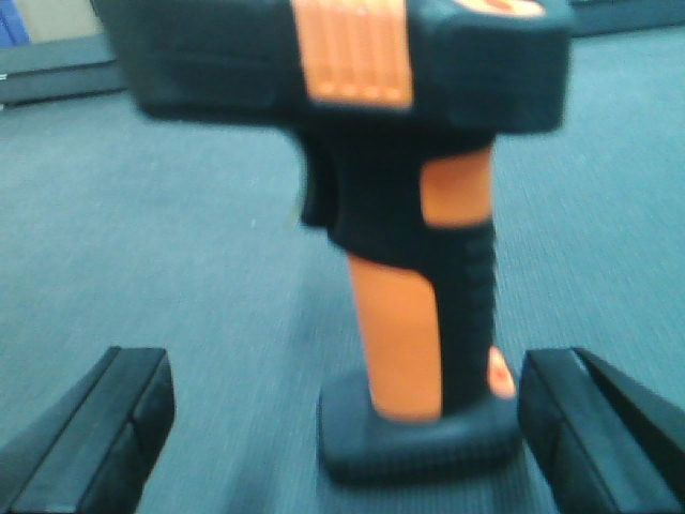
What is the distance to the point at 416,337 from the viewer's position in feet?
0.563

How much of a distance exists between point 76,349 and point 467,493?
214 millimetres

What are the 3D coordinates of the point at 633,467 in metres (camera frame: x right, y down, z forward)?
(0.041, 0.032, 0.075)

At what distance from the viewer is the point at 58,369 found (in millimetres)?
278

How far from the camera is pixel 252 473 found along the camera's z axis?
0.211 metres

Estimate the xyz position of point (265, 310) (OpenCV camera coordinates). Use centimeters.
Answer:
(-4.2, 3.9, 29.9)

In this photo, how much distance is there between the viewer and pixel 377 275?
163mm

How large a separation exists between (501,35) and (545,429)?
0.237 feet

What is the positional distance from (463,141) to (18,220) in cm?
42.5

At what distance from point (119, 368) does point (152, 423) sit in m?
0.012

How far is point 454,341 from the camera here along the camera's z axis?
173 mm

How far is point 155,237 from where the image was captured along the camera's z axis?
0.388 metres

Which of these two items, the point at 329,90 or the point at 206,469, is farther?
the point at 206,469

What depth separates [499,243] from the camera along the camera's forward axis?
0.326 metres

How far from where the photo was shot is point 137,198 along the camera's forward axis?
1.478ft

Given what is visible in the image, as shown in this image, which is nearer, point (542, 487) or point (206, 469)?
point (542, 487)

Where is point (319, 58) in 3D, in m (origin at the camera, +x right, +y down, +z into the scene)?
(-0.005, -0.042, 0.123)

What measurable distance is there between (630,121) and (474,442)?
38.5 centimetres

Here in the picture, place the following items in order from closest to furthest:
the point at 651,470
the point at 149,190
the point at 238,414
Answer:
the point at 651,470
the point at 238,414
the point at 149,190

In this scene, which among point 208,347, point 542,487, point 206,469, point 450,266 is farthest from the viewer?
point 208,347

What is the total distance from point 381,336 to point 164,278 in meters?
0.206

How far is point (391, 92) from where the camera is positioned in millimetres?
123
